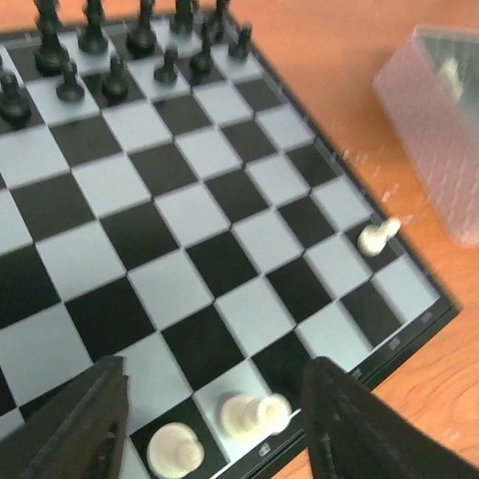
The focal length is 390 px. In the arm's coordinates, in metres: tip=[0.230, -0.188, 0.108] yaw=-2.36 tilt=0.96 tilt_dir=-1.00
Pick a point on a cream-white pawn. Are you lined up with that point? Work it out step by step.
Cream-white pawn: at (175, 449)
Where the gripper would land if lowered straight down: (159, 412)
Error right in the image ≈ 0.006 m
Error up in the image ≈ -0.014 m
Image right, in the arm's axes = (cos(yaw), sin(yaw)) = (cos(-2.36), sin(-2.36)) = (-0.710, -0.704)
Image up, in the arm's axes = (-sin(yaw), cos(yaw)) = (0.704, -0.710)
Move = error right * image right + error up * image up = 0.006 * (-0.710, -0.704) + (-0.014) * (0.704, -0.710) = (-0.014, 0.006) m
Target = tip + move = (0.230, -0.188) + (-0.014, 0.006) = (0.216, -0.182) m
Length of the move = sqrt((-0.014)^2 + 0.006^2) = 0.015 m
Lined up (within 0.02 m)? 0.015 < 0.02, so yes
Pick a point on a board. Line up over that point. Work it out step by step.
Board: at (172, 229)
Where the gripper would land if lowered straight down: (159, 412)
Error right in the image ≈ 0.001 m
Error up in the image ≈ 0.088 m
Image right, in the arm's axes = (cos(yaw), sin(yaw)) = (cos(-2.36), sin(-2.36)) = (-0.710, -0.704)
Image up, in the arm's axes = (-sin(yaw), cos(yaw)) = (0.704, -0.710)
Move = error right * image right + error up * image up = 0.001 * (-0.710, -0.704) + 0.088 * (0.704, -0.710) = (0.061, -0.063) m
Target = tip + move = (0.230, -0.188) + (0.061, -0.063) = (0.291, -0.251) m
Length of the move = sqrt(0.061^2 + (-0.063)^2) = 0.088 m
Lined up to begin with (within 0.02 m)? 0.088 >= 0.02, so no
